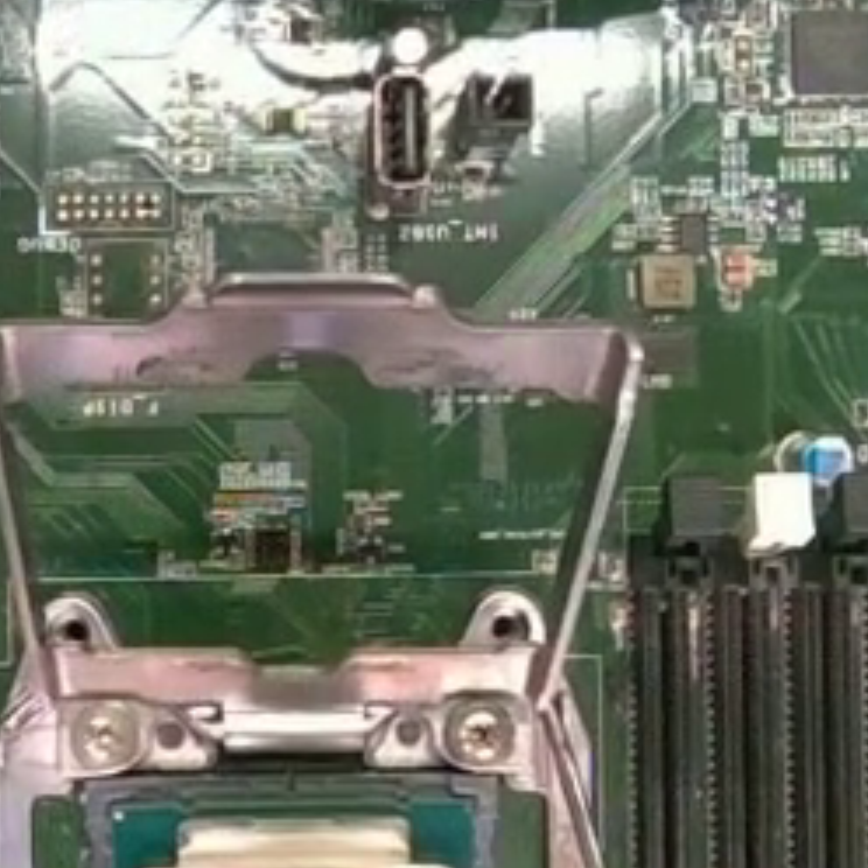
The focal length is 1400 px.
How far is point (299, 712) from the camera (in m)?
0.17
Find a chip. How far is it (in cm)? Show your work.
Position in the image: (831, 36)
Edges: (834, 8), (834, 96)
Apparent size = 96 - 8 = 88 px
True size ~ 1.1 cm
Distance = focal length * true size / apparent size = 1400 * 1.1 / 88 = 17.5 cm
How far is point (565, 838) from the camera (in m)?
0.17
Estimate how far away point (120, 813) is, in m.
0.17
